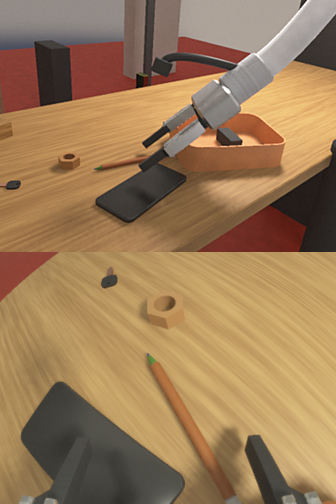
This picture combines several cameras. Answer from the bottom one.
How far back from the lens is the key near (109,279) in centimetres? Number only.

24.8

Give the depth of the nut near (164,303) relative to the camera. (Unit: centimetres) Number only.

21.1

what is distance of the phone near (114,472) to the camera
(Unit: centimetres) Number only.

15.0

